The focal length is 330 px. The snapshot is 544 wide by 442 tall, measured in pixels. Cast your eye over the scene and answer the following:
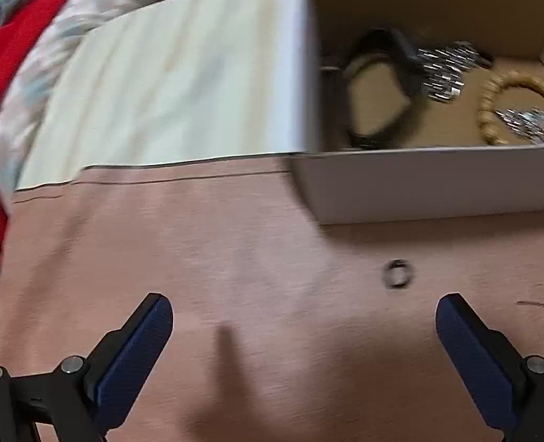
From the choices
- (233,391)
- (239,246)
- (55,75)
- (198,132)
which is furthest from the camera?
(55,75)

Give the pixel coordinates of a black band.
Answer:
[374, 90]

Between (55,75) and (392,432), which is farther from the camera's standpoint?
(55,75)

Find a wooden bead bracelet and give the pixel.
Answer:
(530, 106)

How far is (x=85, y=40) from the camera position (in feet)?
0.947

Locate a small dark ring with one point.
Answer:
(397, 274)

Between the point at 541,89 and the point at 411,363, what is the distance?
18.8cm

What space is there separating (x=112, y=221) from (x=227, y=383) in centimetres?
11.9

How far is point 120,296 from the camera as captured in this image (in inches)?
6.79

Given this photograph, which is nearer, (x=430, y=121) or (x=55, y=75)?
(x=430, y=121)

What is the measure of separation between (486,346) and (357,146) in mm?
118

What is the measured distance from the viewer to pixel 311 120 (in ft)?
0.402

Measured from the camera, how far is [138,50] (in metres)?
0.248

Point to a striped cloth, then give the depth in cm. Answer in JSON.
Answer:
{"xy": [174, 90], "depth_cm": 21.4}

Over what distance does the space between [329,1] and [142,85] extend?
156 mm

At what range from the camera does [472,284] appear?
0.131 meters

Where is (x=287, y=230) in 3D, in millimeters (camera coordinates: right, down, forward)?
(8, 5, 162)

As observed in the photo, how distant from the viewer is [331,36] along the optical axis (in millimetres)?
173

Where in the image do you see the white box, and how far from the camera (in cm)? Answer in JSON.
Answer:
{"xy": [459, 183], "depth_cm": 10.3}

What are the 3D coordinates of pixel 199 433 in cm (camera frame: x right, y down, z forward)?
(-4.0, 10.9, 13.8)

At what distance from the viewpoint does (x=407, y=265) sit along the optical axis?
0.142 m

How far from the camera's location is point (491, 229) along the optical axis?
0.445 feet
